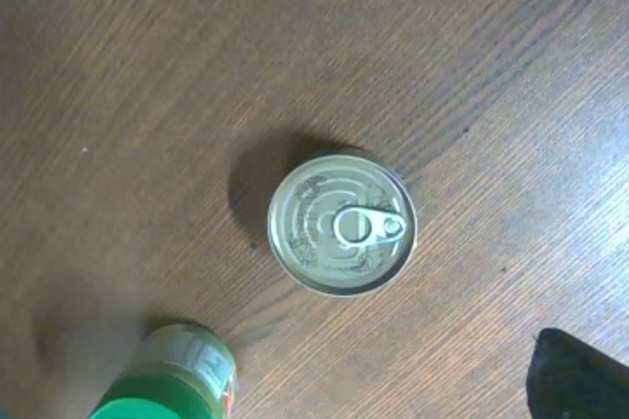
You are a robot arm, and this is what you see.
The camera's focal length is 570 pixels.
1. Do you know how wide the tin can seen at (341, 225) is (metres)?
0.08m.
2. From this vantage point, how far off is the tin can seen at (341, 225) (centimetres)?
29cm.
